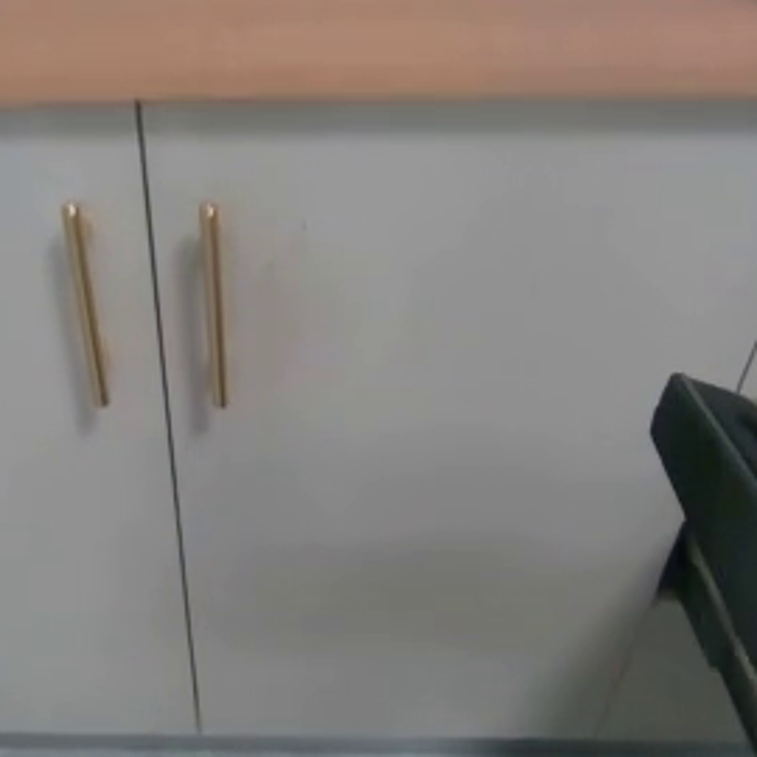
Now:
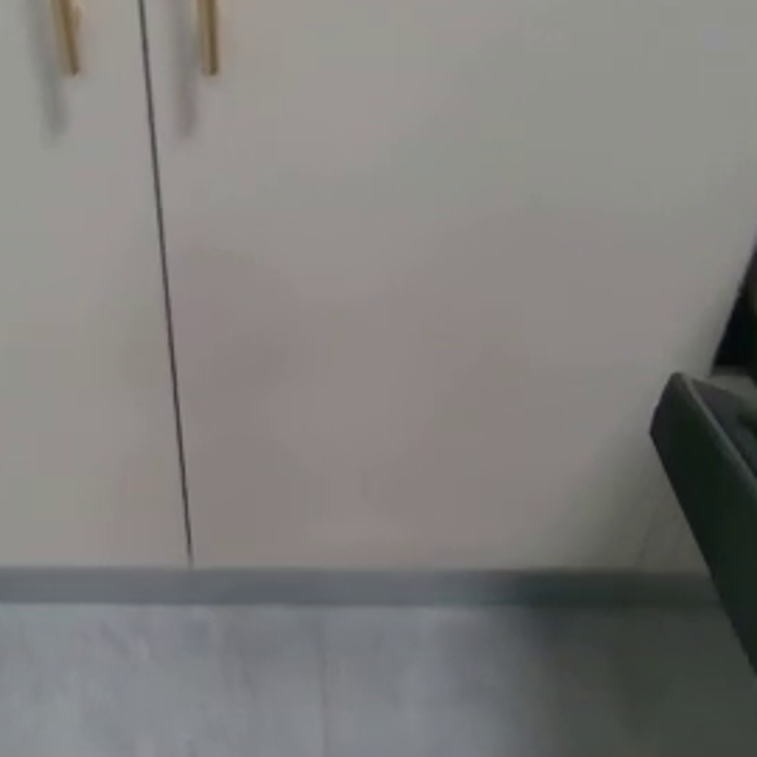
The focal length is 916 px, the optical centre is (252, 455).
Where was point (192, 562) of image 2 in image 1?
[199, 727]
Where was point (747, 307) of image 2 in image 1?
[688, 549]
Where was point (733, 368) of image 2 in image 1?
[676, 597]
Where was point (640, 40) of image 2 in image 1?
[586, 375]
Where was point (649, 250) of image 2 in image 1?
[599, 515]
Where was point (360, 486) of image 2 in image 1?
[350, 677]
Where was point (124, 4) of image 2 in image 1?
[147, 349]
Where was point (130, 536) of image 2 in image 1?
[145, 712]
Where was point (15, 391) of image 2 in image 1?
[46, 610]
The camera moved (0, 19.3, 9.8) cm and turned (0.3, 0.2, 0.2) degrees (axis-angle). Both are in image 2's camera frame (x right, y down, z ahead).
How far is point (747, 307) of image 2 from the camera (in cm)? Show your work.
Match in image 1: (688, 549)
Lens distortion: small
Corrected for the turn = (688, 549) rotated by (-0.3, -0.2, -0.2) degrees = (685, 552)
Parallax in y = 552 - 307 = 245 px
Pixels from centre = 552 - 455 = 97 px
Depth = (focal length · move down - pixels from centre · move ahead) / parallax = (916 · 19.3 - 97 · 9.8) / 245 = (17678.8 - 950.6) / 245 = 16728.2 / 245 = 68.3 cm
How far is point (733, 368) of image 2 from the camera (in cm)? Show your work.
Match in image 1: (676, 597)
Lens distortion: small
Corrected for the turn = (676, 597) rotated by (-0.3, -0.2, -0.2) degrees = (673, 600)
Parallax in y = 600 - 368 = 232 px
Pixels from centre = 600 - 455 = 145 px
Depth = (focal length · move down - pixels from centre · move ahead) / parallax = (916 · 19.3 - 145 · 9.8) / 232 = (17678.8 - 1421) / 232 = 16257.8 / 232 = 70.1 cm
